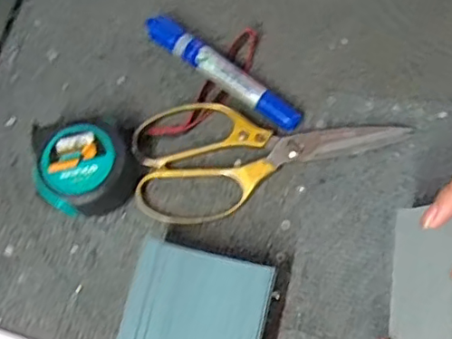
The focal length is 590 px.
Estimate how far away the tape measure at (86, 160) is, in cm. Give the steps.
Opposite edges: (34, 170), (140, 170)
True size across the view ≈ 7.4 cm
Size in pixels = 140 − 34 = 106 px
Depth = focal length × true size ÷ size in pixels = 590 × 7.4 ÷ 106 = 41.2 cm
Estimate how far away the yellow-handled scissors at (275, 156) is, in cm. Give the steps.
Opposite edges: (132, 137), (408, 135)
True size across the view ≈ 19.8 cm
Size in pixels = √((408 − 132)² + (137 − 135)²) = 276 px
Depth = focal length × true size ÷ size in pixels = 590 × 19.8 ÷ 276 = 42.3 cm
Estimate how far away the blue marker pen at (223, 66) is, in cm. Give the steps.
Opposite edges: (147, 19), (298, 125)
True size across the view ≈ 13.8 cm
Size in pixels = √((298 − 147)² + (125 − 19)²) = 184 px
Depth = focal length × true size ÷ size in pixels = 590 × 13.8 ÷ 184 = 44.2 cm
